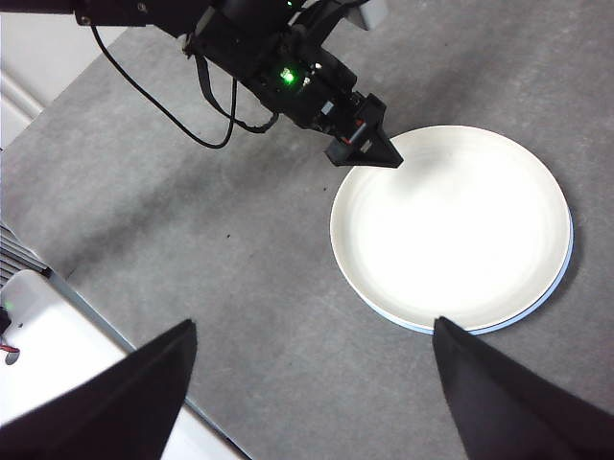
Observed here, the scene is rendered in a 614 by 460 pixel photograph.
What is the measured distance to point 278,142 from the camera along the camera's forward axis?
1.748 feet

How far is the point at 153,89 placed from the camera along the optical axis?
67.0 cm

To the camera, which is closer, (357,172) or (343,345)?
(343,345)

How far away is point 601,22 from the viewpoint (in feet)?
1.570

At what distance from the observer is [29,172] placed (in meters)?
0.660

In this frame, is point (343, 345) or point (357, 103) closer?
point (357, 103)

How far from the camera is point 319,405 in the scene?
0.372 meters

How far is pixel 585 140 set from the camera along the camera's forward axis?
419 millimetres

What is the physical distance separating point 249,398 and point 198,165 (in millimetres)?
302

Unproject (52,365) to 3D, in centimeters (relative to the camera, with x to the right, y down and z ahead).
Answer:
(-28.4, 14.9, 47.1)

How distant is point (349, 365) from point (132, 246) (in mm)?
305

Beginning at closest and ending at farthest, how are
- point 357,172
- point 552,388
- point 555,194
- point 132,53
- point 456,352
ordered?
point 552,388 < point 456,352 < point 555,194 < point 357,172 < point 132,53

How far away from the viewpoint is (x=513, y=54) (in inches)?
19.46

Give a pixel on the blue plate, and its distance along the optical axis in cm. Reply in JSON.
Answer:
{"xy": [526, 311], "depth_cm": 34.4}

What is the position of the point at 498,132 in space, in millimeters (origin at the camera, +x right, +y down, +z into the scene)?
(191, -100, 453)

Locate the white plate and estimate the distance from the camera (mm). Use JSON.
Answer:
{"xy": [452, 224], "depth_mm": 412}

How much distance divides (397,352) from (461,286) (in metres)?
0.081

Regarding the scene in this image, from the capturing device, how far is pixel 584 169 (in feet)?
1.333

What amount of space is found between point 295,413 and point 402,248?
17.8cm
